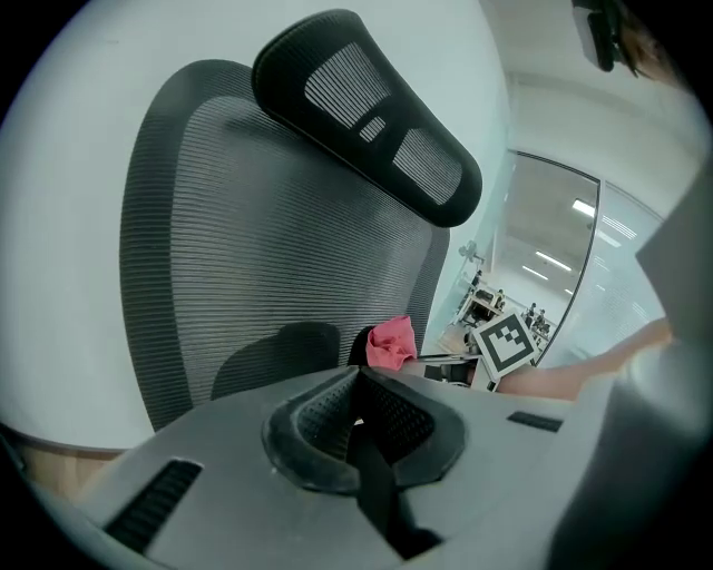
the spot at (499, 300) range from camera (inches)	143.8
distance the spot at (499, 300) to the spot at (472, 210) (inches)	194.5
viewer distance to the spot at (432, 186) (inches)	9.0
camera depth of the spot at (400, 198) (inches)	9.2
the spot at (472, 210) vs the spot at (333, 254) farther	spot at (472, 210)
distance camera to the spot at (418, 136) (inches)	7.3
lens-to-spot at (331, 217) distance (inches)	7.3
